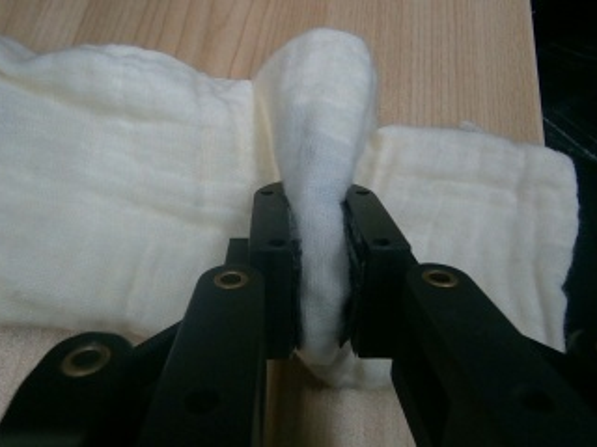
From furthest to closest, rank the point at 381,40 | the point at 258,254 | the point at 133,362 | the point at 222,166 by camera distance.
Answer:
the point at 381,40 → the point at 222,166 → the point at 258,254 → the point at 133,362

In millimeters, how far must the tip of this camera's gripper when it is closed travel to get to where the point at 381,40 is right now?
76

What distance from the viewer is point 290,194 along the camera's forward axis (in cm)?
9.9

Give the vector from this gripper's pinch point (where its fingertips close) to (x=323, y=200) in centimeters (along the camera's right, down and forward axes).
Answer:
(0.1, -0.8, -1.5)

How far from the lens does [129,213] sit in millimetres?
95

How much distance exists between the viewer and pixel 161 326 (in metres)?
0.090

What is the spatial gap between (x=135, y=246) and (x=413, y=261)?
0.062 meters

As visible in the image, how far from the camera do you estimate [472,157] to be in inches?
4.48

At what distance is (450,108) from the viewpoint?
13.8 cm

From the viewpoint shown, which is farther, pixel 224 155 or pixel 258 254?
pixel 224 155

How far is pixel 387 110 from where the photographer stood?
132 mm

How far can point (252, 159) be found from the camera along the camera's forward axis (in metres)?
0.104

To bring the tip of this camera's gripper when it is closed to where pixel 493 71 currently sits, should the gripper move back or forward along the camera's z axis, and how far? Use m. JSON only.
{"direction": "forward", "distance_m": 0.035}

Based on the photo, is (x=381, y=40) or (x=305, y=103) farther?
(x=381, y=40)

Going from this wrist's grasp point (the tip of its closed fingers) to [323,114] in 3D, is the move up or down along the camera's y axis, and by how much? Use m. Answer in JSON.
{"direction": "up", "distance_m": 0.030}

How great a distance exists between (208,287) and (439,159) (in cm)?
7.4

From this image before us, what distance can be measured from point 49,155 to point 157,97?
29 mm

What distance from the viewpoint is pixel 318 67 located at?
10.9 cm

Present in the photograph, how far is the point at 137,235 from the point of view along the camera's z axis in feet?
0.307

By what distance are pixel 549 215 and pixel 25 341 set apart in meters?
0.135

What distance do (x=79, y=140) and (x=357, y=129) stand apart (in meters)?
0.070

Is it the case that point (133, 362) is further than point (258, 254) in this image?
No

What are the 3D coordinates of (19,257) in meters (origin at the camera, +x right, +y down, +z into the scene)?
(-0.061, 0.008, 0.086)

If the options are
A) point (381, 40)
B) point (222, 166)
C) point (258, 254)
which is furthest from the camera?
point (381, 40)

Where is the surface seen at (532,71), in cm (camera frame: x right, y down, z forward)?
(8.6, -5.6, 15.1)

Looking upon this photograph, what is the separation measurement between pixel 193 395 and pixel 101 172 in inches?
2.62

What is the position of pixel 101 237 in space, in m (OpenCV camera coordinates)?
(-0.046, 0.003, 0.092)
